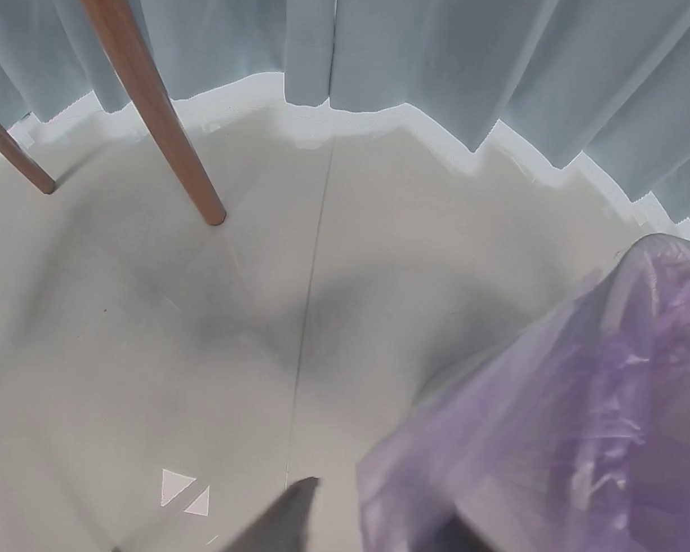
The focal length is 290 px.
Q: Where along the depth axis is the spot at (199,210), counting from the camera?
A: around 31.7 cm
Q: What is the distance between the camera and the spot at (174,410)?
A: around 25.3 cm
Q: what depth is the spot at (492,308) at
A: around 33.8 cm
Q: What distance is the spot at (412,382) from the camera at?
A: around 29.0 cm
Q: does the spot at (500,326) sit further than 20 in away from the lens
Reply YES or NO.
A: NO
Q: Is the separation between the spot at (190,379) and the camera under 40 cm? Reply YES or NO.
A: YES
